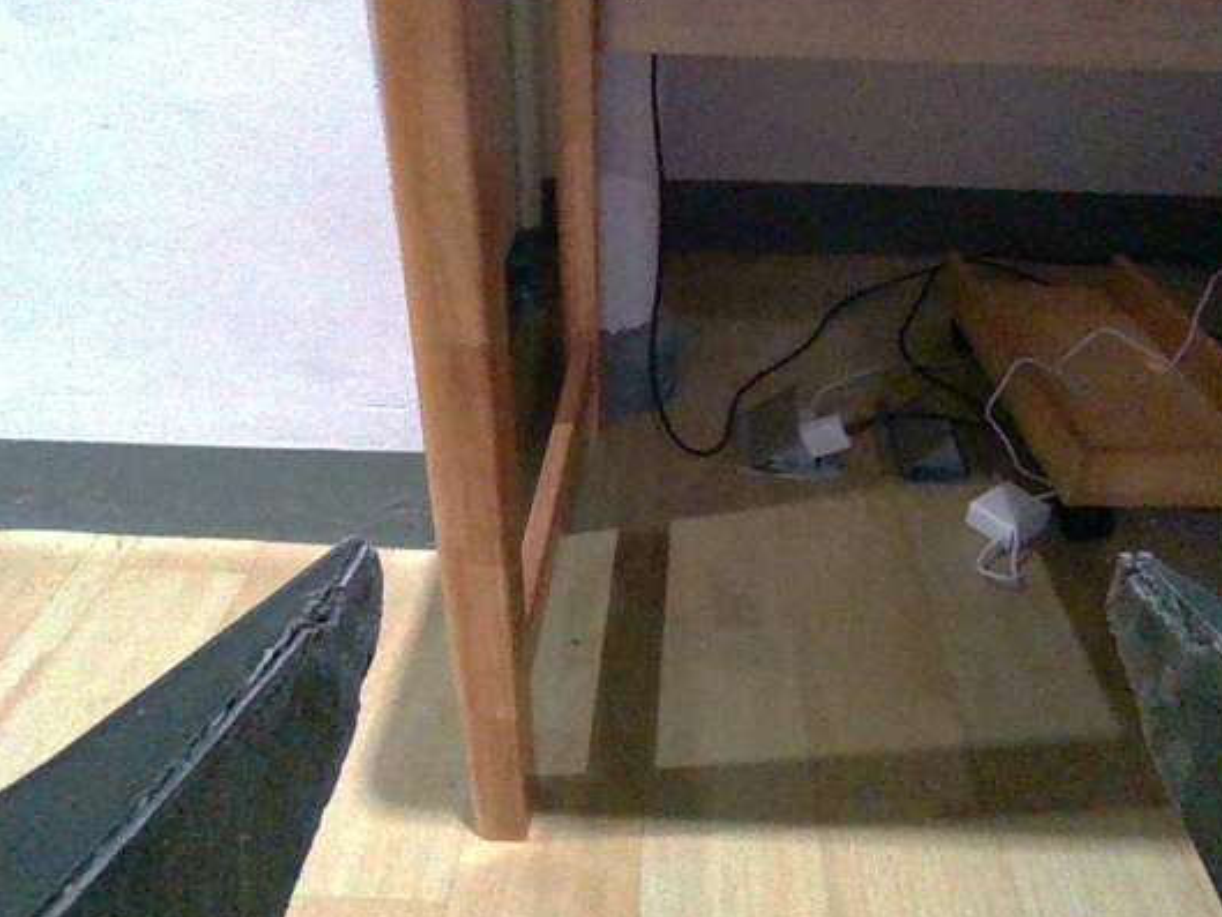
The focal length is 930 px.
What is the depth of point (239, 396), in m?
0.772
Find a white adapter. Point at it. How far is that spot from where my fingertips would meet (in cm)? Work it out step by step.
Where the fingertips would meet: pixel (742, 582), depth ≈ 10.2 cm
White adapter: pixel (1003, 513), depth ≈ 88.4 cm
Ahead = object depth - fingertip depth = 88.4 - 10.2 = 78.2 cm
Right of the fingertips ≈ 32.0 cm
Down from the fingertips ≈ 10.0 cm
Distance = √(ahead² + right² + down²) = √(78.2² + 32.0² + 10.0²) = 85.1 cm
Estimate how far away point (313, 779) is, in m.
0.087
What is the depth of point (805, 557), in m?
0.855
